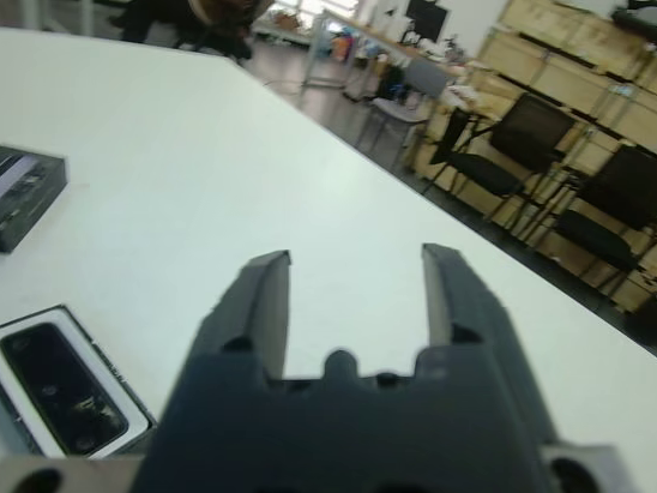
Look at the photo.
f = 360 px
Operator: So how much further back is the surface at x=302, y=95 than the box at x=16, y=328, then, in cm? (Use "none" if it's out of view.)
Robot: 301.9
